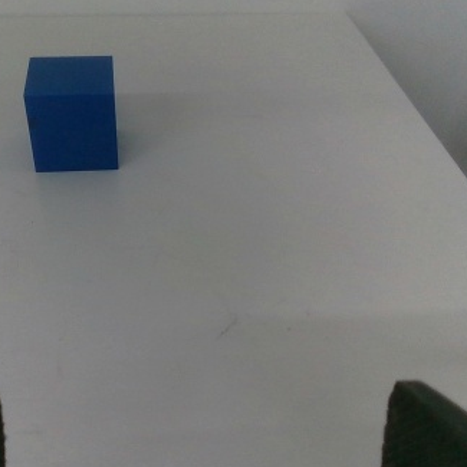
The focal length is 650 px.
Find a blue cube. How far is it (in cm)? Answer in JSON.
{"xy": [72, 114], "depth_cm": 37.1}
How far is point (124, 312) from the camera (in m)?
0.30
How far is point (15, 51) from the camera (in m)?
0.54
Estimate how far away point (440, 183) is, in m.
0.38
